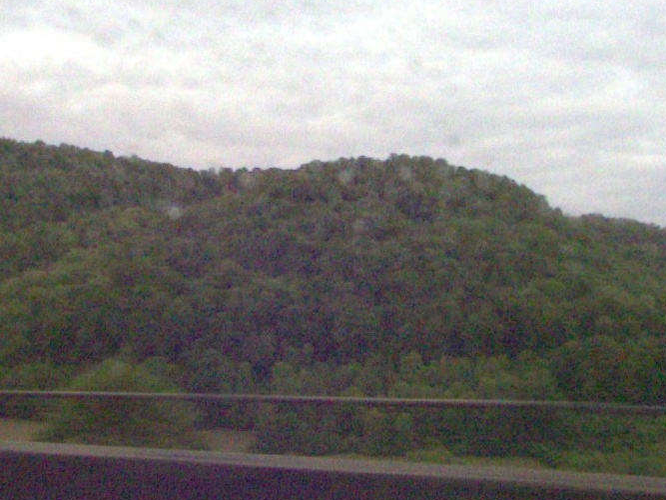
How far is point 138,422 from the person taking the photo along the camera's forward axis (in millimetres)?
67013

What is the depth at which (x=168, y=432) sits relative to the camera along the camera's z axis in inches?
2723

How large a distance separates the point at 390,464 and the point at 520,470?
2.79 feet

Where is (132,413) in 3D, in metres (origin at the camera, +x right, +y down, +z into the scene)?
(-14.08, 10.95, 66.92)

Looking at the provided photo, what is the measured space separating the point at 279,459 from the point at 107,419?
65.8m

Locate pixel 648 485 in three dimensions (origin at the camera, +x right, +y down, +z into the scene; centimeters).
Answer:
(167, 121, 525)

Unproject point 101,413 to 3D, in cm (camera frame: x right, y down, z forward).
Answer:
(-1605, 1084, 6602)

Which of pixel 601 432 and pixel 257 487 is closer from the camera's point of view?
pixel 601 432

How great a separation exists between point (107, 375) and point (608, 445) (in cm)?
6675

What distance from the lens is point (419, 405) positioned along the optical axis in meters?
5.75

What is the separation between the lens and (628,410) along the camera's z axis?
206 inches

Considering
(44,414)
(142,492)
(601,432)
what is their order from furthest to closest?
1. (44,414)
2. (142,492)
3. (601,432)

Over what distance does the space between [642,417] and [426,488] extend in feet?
4.01

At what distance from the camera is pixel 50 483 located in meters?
6.78

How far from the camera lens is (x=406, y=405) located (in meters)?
5.80

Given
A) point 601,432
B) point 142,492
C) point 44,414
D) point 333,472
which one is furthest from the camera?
point 44,414

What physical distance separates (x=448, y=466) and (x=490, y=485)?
48cm

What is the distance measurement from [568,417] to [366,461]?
136 cm

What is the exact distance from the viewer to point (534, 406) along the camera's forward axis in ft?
17.8

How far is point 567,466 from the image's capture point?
17.5 ft

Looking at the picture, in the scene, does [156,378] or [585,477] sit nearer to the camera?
[585,477]

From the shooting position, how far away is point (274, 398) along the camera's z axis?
20.4ft
